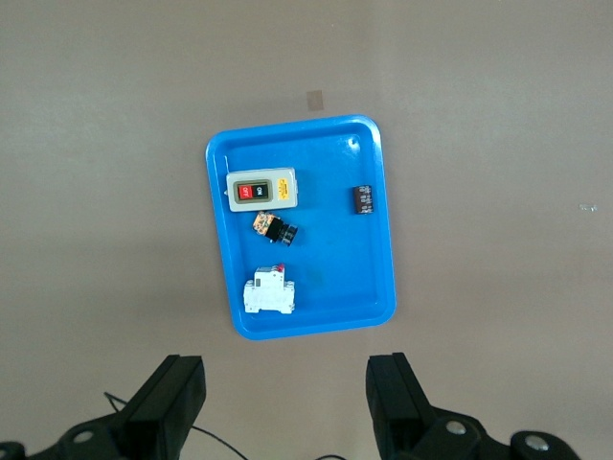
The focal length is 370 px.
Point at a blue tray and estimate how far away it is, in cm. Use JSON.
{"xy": [337, 261], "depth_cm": 61.3}
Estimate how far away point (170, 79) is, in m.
0.562
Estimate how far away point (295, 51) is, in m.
0.557
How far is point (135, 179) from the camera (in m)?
0.587
